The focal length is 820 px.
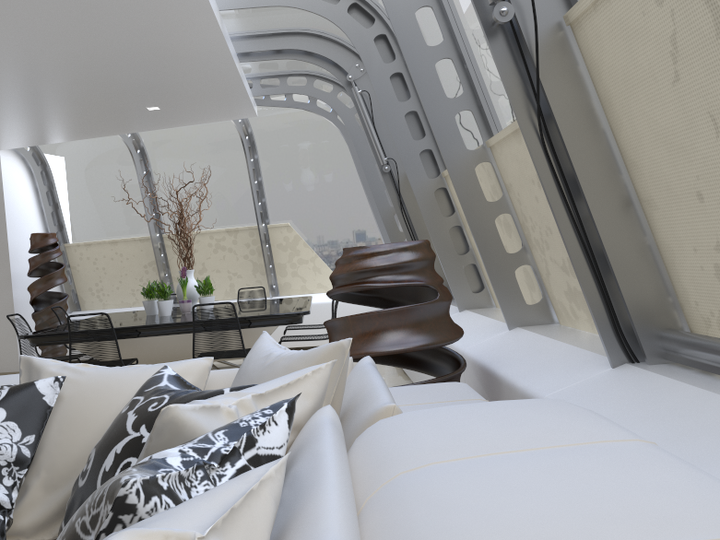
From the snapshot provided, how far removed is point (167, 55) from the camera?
21.1ft

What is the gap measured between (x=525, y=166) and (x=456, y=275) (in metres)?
2.15

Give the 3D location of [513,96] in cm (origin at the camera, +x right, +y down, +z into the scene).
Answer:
(53, -60, 285)

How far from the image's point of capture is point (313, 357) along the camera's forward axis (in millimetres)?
2106

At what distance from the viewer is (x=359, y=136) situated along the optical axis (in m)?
8.98

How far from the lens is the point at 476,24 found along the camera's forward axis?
157 inches

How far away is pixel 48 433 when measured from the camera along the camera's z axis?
2.28 m

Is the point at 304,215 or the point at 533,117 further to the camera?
the point at 304,215

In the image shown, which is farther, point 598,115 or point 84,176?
point 84,176

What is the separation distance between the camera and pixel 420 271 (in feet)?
11.8

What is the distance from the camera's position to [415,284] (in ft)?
11.6

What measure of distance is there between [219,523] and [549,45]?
88.8 inches

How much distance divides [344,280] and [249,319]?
11.1 feet

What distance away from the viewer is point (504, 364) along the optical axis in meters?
3.66

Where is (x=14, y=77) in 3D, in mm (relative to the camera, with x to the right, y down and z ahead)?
(-2863, -1593, 6660)

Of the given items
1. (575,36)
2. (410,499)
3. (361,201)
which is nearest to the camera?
(410,499)

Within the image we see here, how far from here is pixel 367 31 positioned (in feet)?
19.3

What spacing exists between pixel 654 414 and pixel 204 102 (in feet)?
22.6

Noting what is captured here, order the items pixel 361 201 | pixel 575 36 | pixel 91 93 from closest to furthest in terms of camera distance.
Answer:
pixel 575 36 → pixel 91 93 → pixel 361 201

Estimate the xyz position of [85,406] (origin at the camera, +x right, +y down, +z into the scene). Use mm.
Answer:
(-789, 393, 2315)

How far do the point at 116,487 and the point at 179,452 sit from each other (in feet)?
0.80

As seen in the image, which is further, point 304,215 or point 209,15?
point 304,215

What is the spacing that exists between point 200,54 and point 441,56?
2.78m
